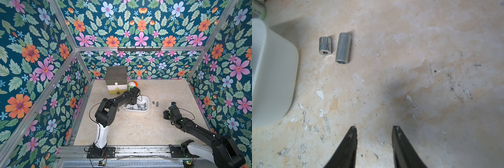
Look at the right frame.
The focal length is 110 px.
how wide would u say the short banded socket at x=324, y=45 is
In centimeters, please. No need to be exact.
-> 2 cm
